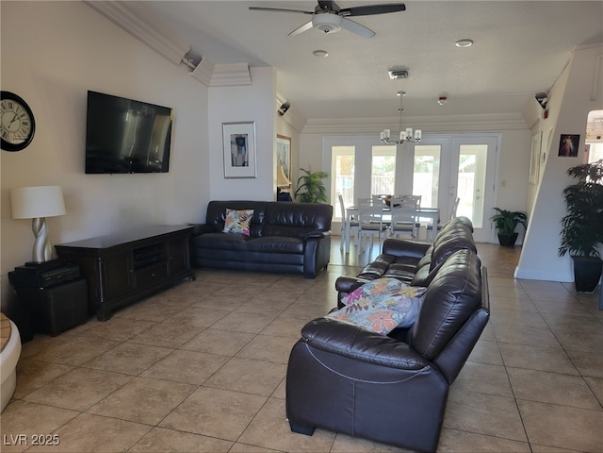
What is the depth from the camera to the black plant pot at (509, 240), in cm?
750.4
